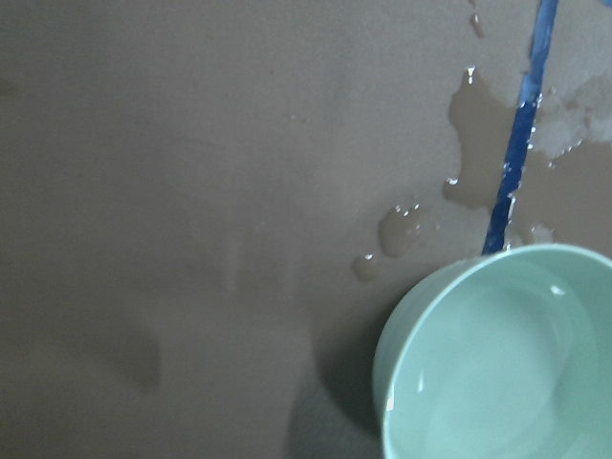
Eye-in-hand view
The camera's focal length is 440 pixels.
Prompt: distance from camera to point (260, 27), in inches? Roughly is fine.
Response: Its depth is about 7 in.

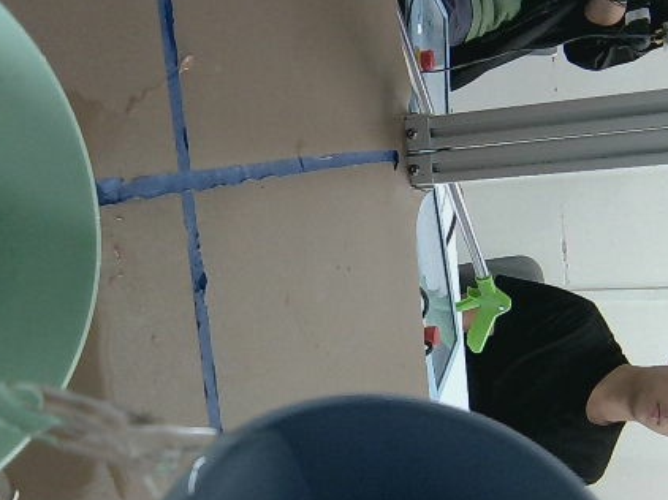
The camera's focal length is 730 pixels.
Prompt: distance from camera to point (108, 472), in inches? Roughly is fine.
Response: Its depth is about 10 in.

